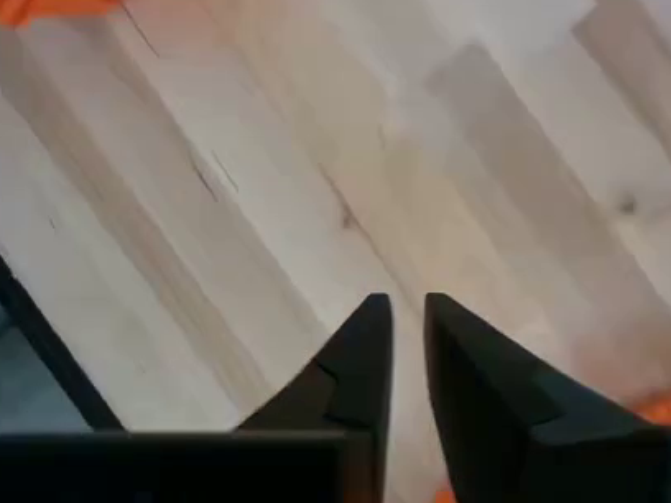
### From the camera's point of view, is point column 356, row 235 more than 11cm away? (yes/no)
Yes.

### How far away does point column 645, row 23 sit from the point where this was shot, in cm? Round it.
19cm.

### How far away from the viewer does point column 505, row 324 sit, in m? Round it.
0.24m.

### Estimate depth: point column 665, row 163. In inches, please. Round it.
8in.

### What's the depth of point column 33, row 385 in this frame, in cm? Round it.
35cm.

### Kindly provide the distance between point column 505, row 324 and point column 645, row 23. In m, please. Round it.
0.13m.

